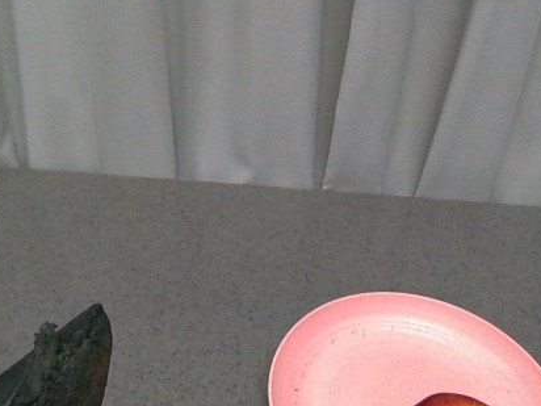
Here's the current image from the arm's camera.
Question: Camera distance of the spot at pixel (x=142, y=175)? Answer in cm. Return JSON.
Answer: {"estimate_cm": 72.2}

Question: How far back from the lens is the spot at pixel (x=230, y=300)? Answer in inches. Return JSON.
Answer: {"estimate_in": 20.2}

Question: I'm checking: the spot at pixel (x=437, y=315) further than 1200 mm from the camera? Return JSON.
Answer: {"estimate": false}

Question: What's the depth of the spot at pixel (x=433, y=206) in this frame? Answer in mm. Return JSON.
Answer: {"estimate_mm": 694}

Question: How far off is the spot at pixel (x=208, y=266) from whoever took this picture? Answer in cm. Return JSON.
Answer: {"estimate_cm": 55.9}

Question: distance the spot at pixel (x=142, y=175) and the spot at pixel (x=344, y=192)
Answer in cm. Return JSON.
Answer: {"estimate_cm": 27.7}

